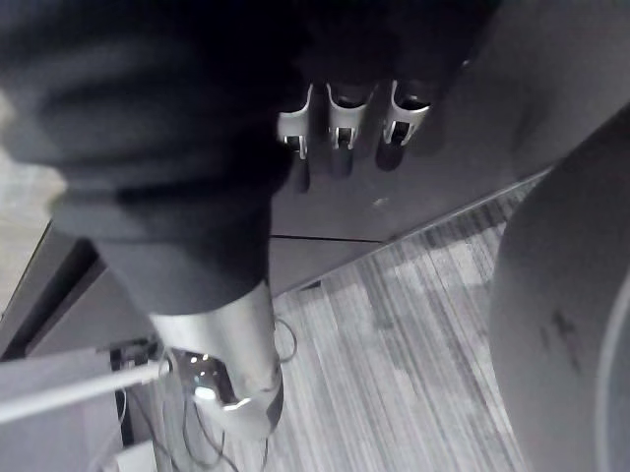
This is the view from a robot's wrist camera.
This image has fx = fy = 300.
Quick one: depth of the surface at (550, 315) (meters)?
0.12
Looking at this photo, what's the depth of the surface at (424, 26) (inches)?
3
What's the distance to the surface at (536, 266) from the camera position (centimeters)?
13
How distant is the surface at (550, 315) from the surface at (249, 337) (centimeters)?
12
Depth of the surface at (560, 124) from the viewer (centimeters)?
20
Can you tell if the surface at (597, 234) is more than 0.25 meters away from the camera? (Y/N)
N
